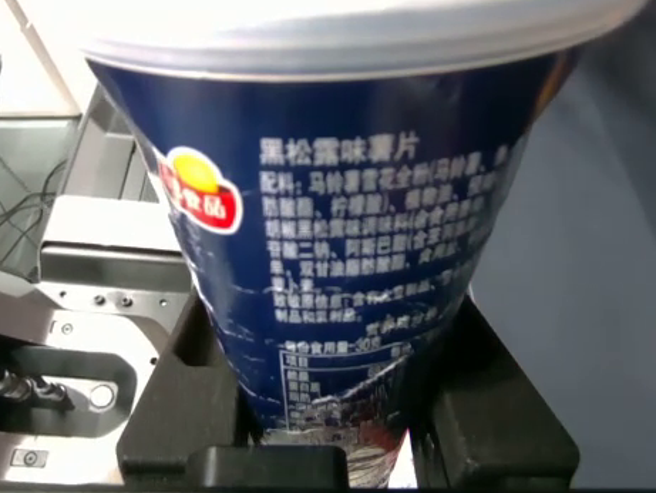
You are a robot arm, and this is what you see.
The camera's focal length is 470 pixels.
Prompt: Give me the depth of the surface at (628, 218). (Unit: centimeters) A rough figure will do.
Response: Depth: 31 centimeters.

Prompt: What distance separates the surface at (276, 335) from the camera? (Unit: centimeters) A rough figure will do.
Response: Depth: 7 centimeters.

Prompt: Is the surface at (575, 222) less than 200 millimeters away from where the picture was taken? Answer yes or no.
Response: no

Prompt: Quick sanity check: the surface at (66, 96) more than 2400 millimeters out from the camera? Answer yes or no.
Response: no

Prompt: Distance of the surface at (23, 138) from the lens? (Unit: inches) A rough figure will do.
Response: It's about 60 inches away.

